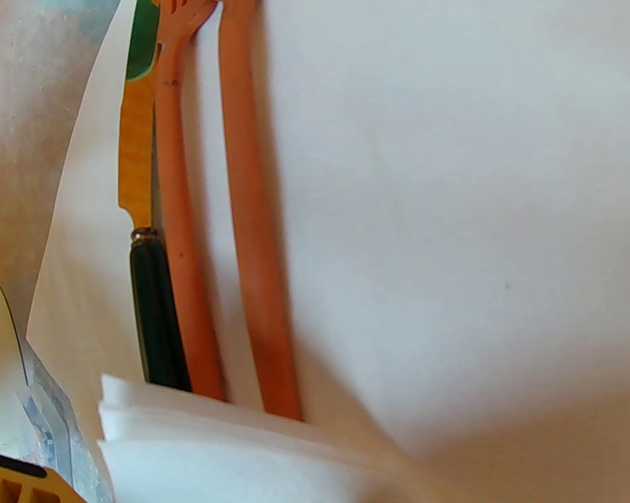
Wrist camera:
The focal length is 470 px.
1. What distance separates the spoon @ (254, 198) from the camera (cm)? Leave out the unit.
9
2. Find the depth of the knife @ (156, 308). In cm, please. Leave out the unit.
11
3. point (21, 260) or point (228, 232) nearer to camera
point (228, 232)
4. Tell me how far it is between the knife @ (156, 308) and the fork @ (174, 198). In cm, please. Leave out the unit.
3
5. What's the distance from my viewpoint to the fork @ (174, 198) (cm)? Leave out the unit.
11
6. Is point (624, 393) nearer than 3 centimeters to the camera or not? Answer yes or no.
No.
